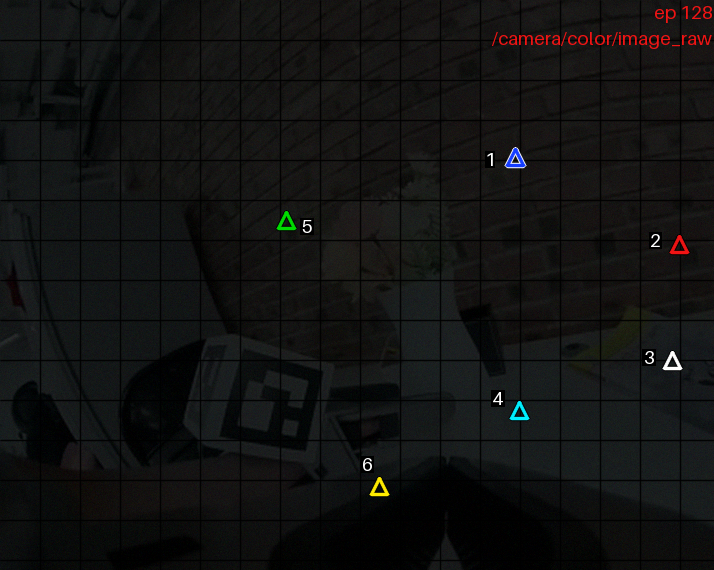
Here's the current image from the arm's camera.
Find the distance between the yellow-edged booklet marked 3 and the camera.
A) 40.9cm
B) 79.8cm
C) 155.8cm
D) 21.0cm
D
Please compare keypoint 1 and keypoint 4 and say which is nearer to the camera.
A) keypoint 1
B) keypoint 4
B
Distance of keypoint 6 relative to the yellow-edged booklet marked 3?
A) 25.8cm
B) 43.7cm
B
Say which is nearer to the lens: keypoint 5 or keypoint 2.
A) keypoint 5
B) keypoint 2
B
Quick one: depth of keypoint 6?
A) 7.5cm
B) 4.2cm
A
